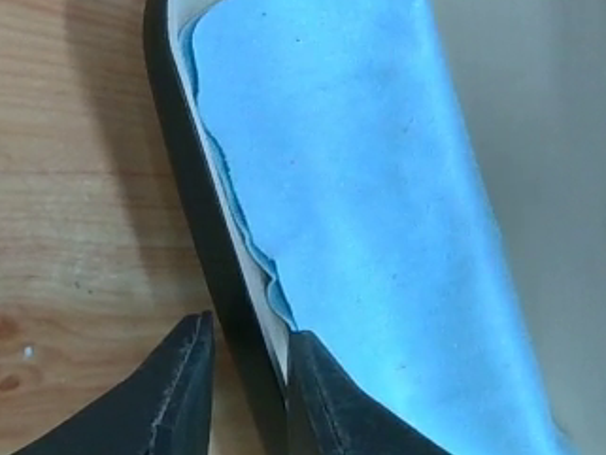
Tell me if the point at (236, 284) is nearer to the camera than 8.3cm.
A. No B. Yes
A
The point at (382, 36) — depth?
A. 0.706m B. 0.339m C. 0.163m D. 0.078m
C
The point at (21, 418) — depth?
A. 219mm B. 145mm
B
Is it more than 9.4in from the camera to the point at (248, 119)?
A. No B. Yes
A
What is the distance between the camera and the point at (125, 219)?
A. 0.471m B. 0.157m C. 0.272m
B
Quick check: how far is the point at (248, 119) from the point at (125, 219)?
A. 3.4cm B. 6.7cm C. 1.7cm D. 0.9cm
A
